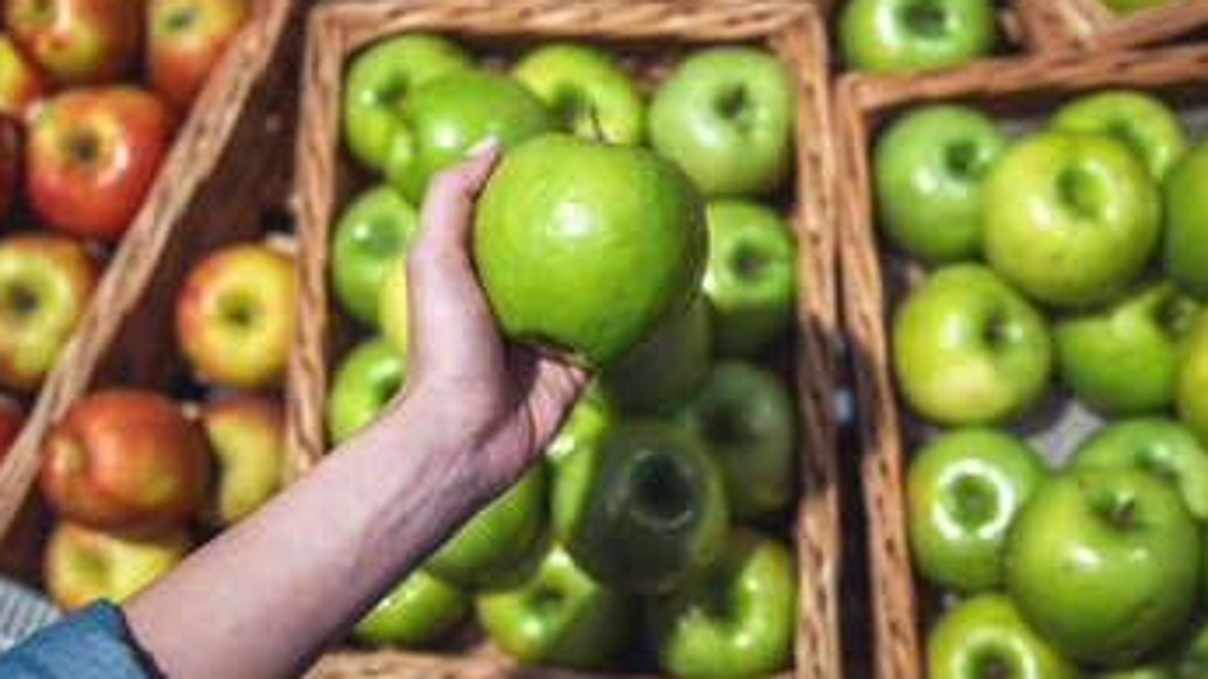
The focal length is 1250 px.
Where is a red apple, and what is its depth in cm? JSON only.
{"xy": [124, 460], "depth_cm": 55.6}
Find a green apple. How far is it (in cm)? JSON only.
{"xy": [589, 246], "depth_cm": 41.9}
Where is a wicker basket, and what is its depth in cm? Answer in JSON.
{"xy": [807, 355], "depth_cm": 58.5}
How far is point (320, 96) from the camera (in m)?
0.628
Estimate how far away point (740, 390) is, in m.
0.583
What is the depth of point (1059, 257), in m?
0.566
